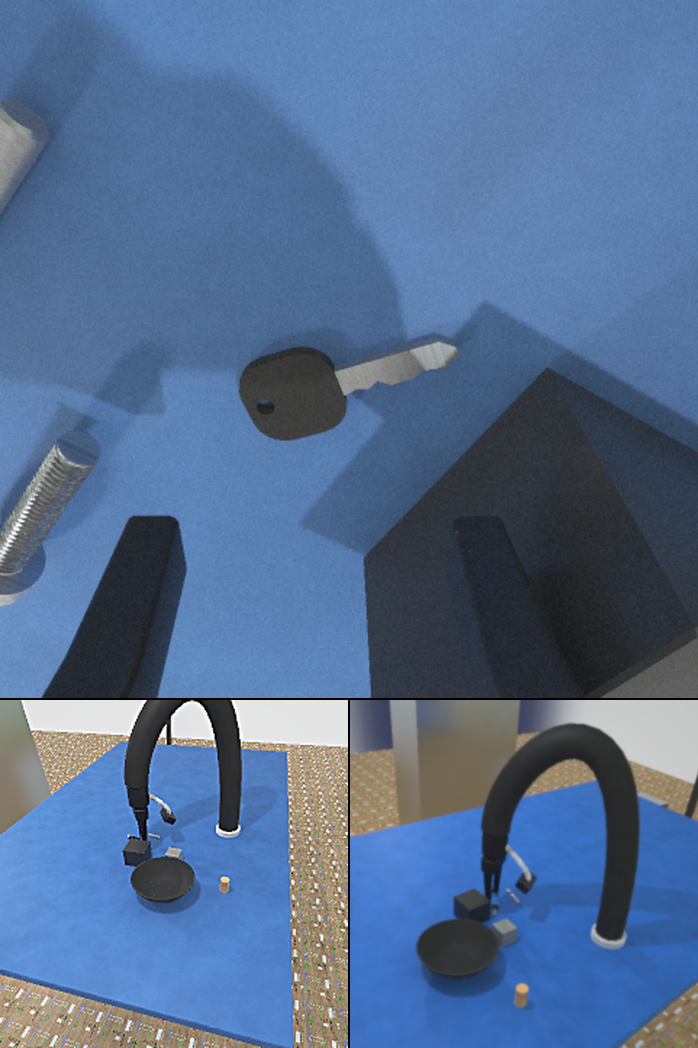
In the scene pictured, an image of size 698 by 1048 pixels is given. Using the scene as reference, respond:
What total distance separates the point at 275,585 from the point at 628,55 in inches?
5.82

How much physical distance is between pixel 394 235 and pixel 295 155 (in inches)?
0.92

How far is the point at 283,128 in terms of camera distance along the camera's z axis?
98mm

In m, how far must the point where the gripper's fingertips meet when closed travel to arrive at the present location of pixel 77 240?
0.072

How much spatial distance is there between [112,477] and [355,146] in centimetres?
9.8

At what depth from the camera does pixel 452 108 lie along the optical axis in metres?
0.097

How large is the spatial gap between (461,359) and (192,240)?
0.060 m

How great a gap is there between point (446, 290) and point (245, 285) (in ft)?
0.130

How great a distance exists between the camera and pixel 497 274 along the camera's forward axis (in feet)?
0.373

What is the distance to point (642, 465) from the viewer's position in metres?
0.110

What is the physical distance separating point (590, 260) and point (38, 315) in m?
0.110

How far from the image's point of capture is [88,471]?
0.123 m

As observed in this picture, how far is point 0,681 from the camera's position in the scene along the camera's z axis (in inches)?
7.36

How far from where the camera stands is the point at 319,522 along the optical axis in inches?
5.89

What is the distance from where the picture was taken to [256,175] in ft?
0.335

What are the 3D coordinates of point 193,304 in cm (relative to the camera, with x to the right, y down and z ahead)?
(-3.1, -0.9, 11.5)

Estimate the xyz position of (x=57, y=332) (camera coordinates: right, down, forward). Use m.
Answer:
(-0.061, -0.003, 0.118)

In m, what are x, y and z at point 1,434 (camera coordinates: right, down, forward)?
(-0.081, 0.020, 0.132)

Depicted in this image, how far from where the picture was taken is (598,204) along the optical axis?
107 mm
